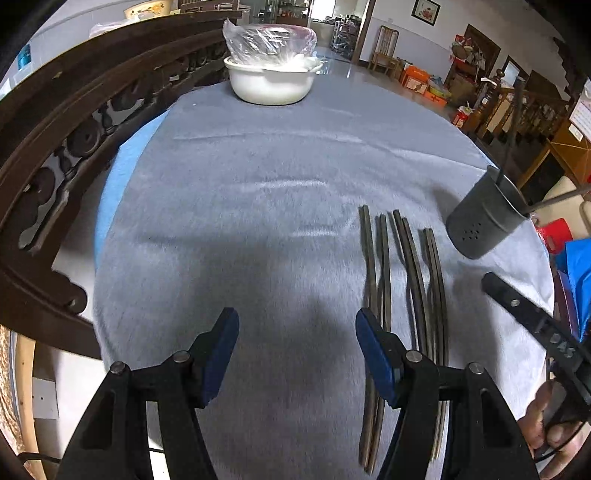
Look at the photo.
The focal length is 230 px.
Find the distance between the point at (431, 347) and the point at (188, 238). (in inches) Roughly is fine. About 10 in, straight-line.
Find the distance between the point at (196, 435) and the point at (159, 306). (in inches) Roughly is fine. About 6 in, straight-line.
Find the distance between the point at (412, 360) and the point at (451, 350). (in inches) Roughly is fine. About 6 in, straight-line.
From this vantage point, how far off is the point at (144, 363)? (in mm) Approximately 124 mm.
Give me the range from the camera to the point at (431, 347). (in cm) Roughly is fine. 16 cm.
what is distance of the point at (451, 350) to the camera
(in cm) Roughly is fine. Around 17 cm.
